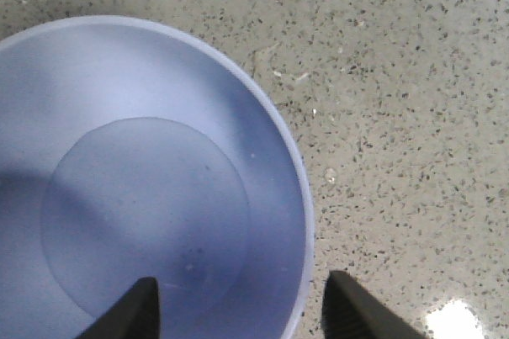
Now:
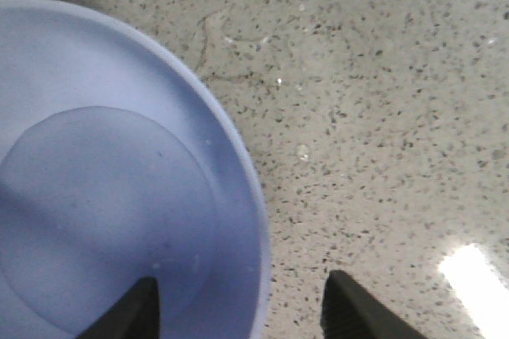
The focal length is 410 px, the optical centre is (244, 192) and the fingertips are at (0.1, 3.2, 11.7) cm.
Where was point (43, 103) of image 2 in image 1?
[108, 109]
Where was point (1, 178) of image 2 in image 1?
[58, 172]
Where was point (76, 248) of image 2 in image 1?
[117, 243]
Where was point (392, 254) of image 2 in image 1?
[404, 275]
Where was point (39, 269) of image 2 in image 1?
[80, 259]
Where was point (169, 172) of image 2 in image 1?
[212, 182]
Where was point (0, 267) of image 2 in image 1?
[45, 254]
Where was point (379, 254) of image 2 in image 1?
[393, 274]
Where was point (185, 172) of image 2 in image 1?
[226, 184]
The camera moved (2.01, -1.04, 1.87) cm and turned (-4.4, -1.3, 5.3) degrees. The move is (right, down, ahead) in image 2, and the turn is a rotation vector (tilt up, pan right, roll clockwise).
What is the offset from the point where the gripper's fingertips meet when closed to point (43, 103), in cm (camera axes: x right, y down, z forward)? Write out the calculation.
Same point in image 1: (108, 109)
Lens distortion: small
Without the rotation = (108, 109) rotated by (4.4, 1.3, -5.3) degrees = (107, 89)
Parallax in x = 107 − 43 = 64 px
Pixels from centre = 107 − 244 = -137 px
Depth = (focal length × move right − pixels from centre × move ahead) ÷ parallax = (410 × 2.01 − (-137) × 1.87) ÷ 64 = (824.1 − (-256.19)) ÷ 64 = 1080.29 ÷ 64 = 16.9 cm
Right of the camera = (x − centre x) × depth ÷ focal length = (43 − 244) × 16.9 ÷ 410 = -8.3 cm
Down from the camera = (y − centre y) × depth ÷ focal length = (103 − 192) × 16.9 ÷ 410 = -3.7 cm
Offset = (right, down, depth) − fingertips = (-8.3, -3.7, 16.9) − (0.1, 3.2, 11.7) = (-8.4, -6.9, 5.2) cm
If I closed now, would that point be between the fingertips? no
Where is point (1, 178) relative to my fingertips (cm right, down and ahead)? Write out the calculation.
Same point in image 1: (58, 172)
Lens distortion: small
Without the rotation = (58, 172) rotated by (4.4, 1.3, -5.3) degrees = (66, 157)
Parallax in x = 66 − 1 = 65 px
Pixels from centre = 66 − 244 = -178 px
Depth = (focal length × move right − pixels from centre × move ahead) ÷ parallax = (410 × 2.01 − (-178) × 1.87) ÷ 65 = (824.1 − (-332.86)) ÷ 65 = 1156.96 ÷ 65 = 17.8 cm
Right of the camera = (x − centre x) × depth ÷ focal length = (1 − 244) × 17.8 ÷ 410 = -10.5 cm
Down from the camera = (y − centre y) × depth ÷ focal length = (178 − 192) × 17.8 ÷ 410 = -0.6 cm
Offset = (right, down, depth) − fingertips = (-10.5, -0.6, 17.8) − (0.1, 3.2, 11.7) = (-10.6, -3.8, 6.1) cm
If I closed now, would that point be between the fingertips? no
